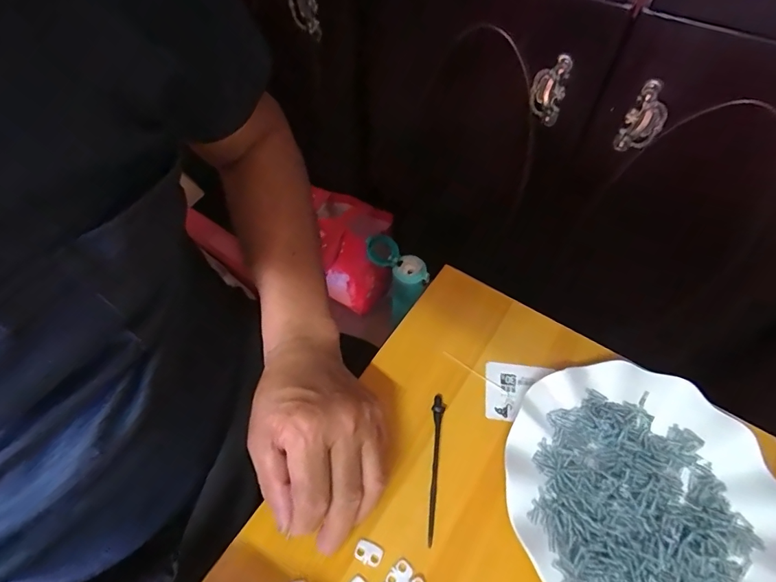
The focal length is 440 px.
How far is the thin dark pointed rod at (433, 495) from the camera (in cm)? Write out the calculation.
Edges: (437, 394), (432, 545)
Actual span ≈ 11.3 cm
Span in pixels = sqrt((437 - 432)^2 + (545 - 394)^2) = 151 px
Depth = focal length * actual span / span in pixels = 440 * 11.3 / 151 = 32.9 cm
